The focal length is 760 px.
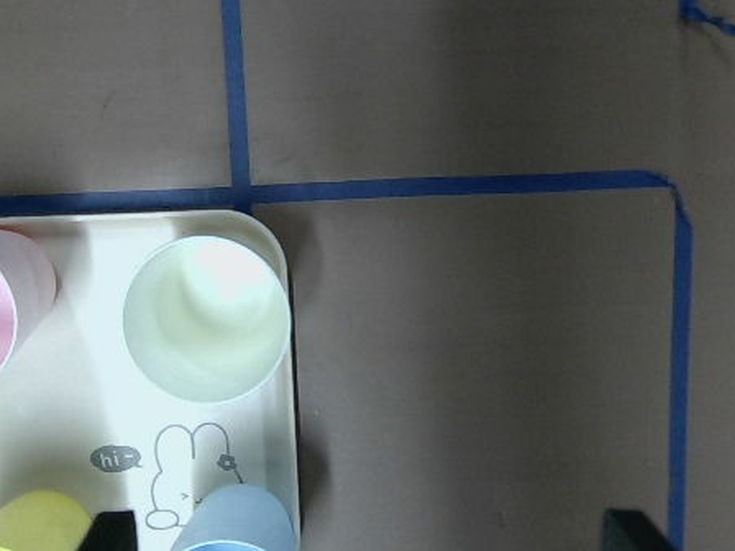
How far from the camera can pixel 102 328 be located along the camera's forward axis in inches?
16.49

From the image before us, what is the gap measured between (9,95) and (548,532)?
1.282ft

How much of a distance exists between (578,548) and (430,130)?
259 millimetres

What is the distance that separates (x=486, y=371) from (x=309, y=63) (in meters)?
0.20

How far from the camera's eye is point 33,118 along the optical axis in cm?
39.7

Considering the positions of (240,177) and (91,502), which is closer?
(240,177)

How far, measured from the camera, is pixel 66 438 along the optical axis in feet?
1.41

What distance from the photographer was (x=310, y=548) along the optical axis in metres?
0.45

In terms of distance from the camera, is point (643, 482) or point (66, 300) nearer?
point (66, 300)

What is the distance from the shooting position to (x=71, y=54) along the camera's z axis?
392 mm

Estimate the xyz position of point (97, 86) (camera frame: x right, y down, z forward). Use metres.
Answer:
(-0.144, -0.101, 0.396)

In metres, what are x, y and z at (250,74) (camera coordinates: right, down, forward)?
(-0.063, -0.107, 0.400)

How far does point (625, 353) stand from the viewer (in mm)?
440

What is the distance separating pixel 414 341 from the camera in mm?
432

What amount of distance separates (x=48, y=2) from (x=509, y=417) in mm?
339

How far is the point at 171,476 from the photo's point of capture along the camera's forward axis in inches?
17.22

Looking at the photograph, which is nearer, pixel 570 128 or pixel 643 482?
pixel 570 128

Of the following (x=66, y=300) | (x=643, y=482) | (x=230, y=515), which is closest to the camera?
(x=230, y=515)

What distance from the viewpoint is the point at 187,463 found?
1.432 feet

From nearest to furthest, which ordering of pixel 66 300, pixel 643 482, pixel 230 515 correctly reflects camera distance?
pixel 230 515 < pixel 66 300 < pixel 643 482

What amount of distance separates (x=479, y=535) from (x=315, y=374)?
13.6cm

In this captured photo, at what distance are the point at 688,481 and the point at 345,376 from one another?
208 mm

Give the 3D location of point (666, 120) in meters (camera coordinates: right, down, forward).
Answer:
(0.161, -0.084, 0.418)
